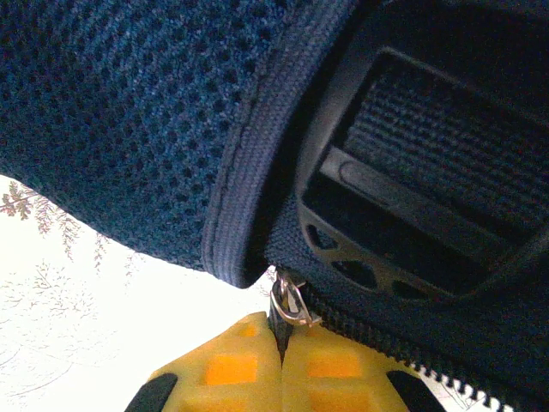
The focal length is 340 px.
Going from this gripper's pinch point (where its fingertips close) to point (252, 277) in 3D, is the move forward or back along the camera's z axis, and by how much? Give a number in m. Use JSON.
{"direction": "back", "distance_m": 0.027}

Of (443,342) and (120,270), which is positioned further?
(120,270)

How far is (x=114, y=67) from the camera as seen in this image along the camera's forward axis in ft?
0.190

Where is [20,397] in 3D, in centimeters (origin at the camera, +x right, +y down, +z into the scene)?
(-9.6, 7.2, 12.5)

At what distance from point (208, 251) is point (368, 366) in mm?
38

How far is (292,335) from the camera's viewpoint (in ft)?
0.256

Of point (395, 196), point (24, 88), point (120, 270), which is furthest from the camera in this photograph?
point (120, 270)

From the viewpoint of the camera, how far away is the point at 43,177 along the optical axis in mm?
72

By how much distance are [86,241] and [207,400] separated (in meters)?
0.084

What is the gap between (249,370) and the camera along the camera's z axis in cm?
7.1

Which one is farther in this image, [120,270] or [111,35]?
[120,270]

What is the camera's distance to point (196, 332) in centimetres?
10.8

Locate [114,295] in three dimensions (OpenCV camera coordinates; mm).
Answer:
(-56, 31, 115)

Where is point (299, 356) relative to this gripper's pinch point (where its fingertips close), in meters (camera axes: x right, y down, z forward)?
(0.004, -0.004, -0.024)

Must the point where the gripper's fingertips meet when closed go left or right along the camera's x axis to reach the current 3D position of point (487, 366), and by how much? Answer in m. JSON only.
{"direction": "right", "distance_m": 0.030}

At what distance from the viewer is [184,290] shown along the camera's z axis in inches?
4.29

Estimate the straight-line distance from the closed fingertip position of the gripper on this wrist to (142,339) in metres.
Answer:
0.051

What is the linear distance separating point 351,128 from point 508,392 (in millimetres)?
45

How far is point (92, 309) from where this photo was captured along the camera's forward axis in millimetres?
117

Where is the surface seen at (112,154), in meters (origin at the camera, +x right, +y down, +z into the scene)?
(-0.031, -0.010, 0.063)

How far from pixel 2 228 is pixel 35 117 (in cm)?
8.7

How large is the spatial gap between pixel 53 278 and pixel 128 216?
79 millimetres

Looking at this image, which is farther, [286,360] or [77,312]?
[77,312]

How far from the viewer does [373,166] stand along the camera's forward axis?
0.043 meters

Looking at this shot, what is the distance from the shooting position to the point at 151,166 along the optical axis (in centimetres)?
6.1

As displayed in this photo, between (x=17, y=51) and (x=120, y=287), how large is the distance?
0.253ft

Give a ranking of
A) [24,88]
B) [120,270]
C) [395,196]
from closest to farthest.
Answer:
[395,196]
[24,88]
[120,270]
